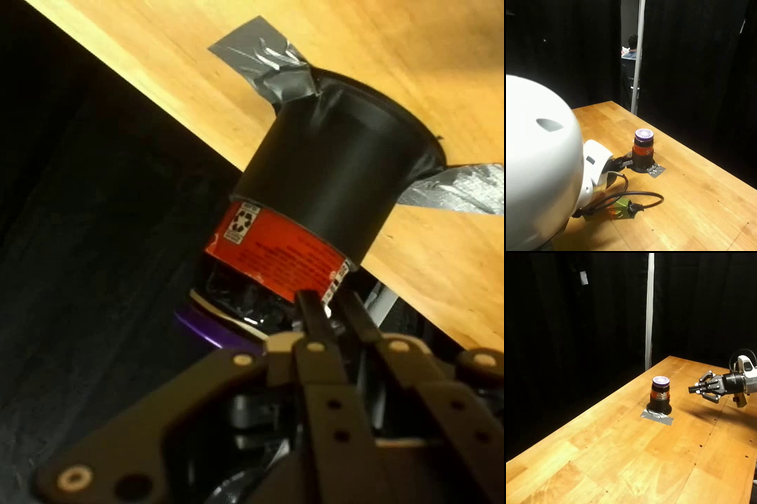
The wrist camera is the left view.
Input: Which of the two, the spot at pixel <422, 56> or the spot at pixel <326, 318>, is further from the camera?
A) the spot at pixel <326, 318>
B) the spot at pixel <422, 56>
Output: B)
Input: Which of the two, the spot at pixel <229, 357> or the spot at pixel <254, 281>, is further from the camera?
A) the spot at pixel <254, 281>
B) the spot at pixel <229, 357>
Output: A)
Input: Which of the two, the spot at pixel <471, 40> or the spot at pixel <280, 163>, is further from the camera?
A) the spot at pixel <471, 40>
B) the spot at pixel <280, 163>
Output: B)
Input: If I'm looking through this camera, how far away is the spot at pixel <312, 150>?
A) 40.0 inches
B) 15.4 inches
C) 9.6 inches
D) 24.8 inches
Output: C)
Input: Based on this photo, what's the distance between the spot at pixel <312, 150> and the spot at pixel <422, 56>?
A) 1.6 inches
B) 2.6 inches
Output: B)
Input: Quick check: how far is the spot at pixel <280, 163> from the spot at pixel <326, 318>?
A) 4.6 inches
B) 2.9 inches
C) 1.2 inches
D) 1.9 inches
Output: A)
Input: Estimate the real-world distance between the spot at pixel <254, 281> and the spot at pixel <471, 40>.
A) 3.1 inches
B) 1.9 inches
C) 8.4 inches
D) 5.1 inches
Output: D)
